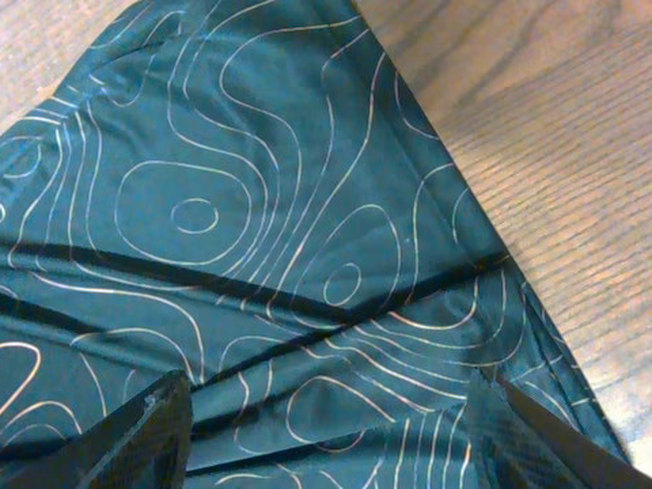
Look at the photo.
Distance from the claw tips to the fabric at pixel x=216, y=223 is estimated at 6.9 in.
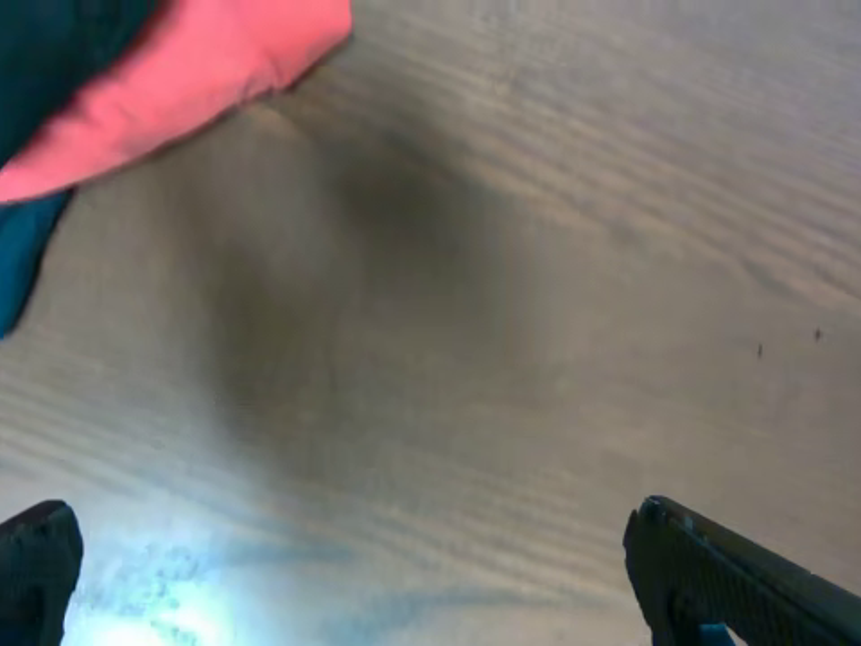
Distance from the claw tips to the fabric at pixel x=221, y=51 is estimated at 8.3 in.
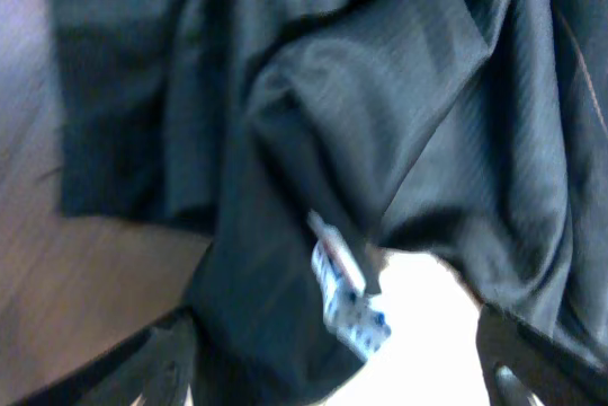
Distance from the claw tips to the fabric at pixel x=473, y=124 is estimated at 3.2 in.
